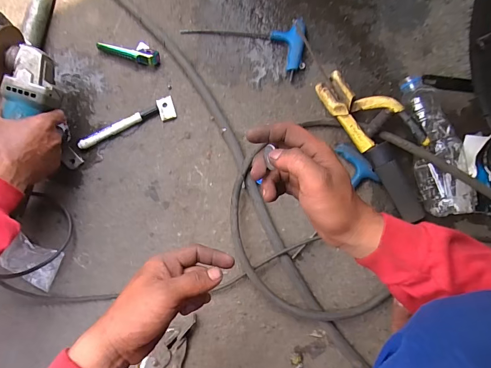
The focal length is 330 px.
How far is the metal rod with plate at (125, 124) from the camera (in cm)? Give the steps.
Edge pixels: (77, 142), (175, 108)
True size parallel to the image plane ≈ 16.9 cm
Size in the image = √((175 - 77)² + (142 - 108)²) = 104 px
Distance from the camera = focal length · true size / size in the image = 330 · 16.9 / 104 = 53.6 cm
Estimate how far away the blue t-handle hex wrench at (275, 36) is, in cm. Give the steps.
Edge pixels: (180, 33), (303, 20)
True size parallel to the image plane ≈ 20.0 cm
Size in the image = √((303 - 180)² + (33 - 20)²) = 124 px
Distance from the camera = focal length · true size / size in the image = 330 · 20.0 / 124 = 53.2 cm
